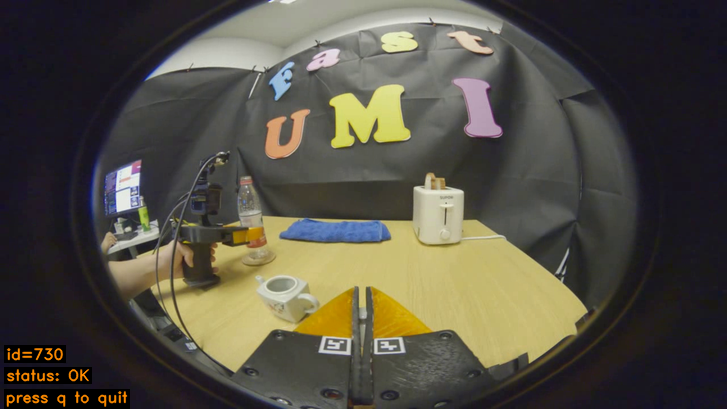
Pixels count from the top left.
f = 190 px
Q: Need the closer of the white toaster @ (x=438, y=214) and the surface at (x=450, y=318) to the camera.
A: The surface at (x=450, y=318), by the look of it.
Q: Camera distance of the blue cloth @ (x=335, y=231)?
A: Around 22.7 inches.
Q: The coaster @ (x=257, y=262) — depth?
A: 14.6 inches.
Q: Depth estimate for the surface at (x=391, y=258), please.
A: I'd estimate 16.2 inches.
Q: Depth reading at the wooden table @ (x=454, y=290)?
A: Roughly 9.8 inches from the viewpoint.
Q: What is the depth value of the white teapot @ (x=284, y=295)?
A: I'd estimate 7.0 inches.
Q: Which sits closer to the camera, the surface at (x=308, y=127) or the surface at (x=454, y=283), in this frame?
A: The surface at (x=454, y=283) sits closer.
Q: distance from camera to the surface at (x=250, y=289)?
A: 10.1 inches, roughly.
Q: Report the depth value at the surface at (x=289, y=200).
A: Close to 33.5 inches.
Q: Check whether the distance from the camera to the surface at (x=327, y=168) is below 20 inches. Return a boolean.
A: false
